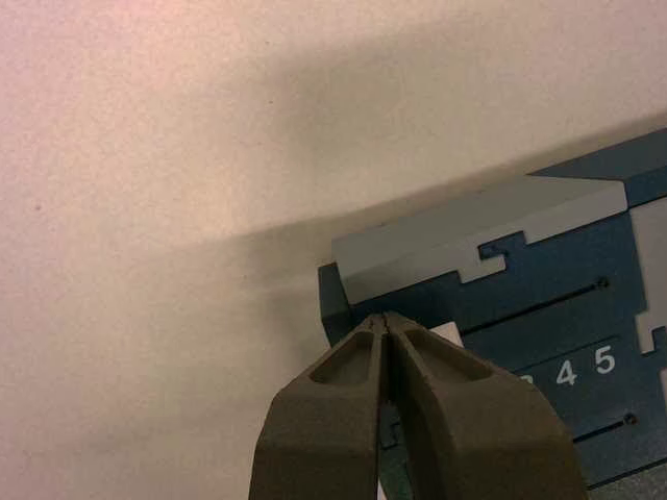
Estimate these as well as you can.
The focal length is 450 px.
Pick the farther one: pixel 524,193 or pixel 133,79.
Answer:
pixel 133,79
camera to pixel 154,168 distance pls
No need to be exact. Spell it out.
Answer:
two hundred eighteen millimetres
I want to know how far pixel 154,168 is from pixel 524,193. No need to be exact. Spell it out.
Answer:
one hundred sixty-six millimetres
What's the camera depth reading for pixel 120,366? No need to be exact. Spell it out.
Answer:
two hundred thirty-five millimetres
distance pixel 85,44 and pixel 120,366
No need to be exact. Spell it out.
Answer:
one hundred fifty-five millimetres
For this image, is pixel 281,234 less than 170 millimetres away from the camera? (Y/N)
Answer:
N
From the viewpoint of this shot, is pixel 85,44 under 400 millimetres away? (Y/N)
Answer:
Y
